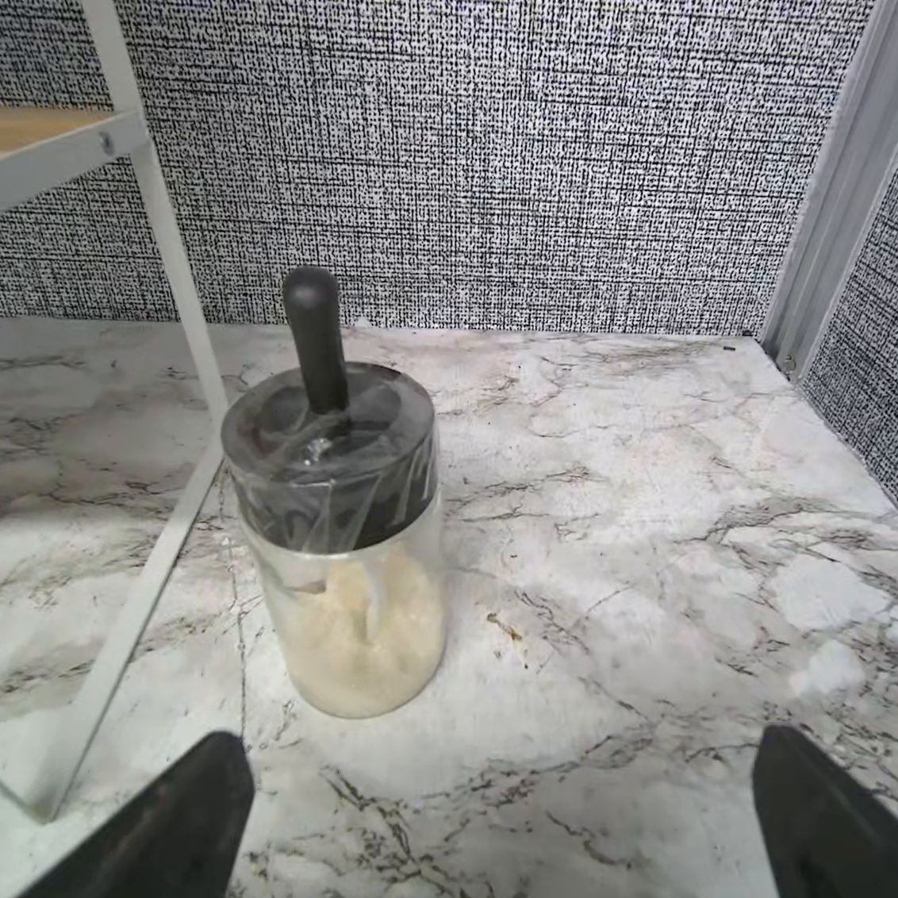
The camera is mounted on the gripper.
How should the TCP move vertically in its camera image, up or down, to point straight at the black knobbed lid?
=> Up.
The black knobbed lid: how far in front of the fingers, along the direction the hand points? Use centimetres.
=> Approx. 7.2 centimeters.
Looking at this frame, should the TCP go left to align with the black knobbed lid? Reply YES or NO.
=> YES.
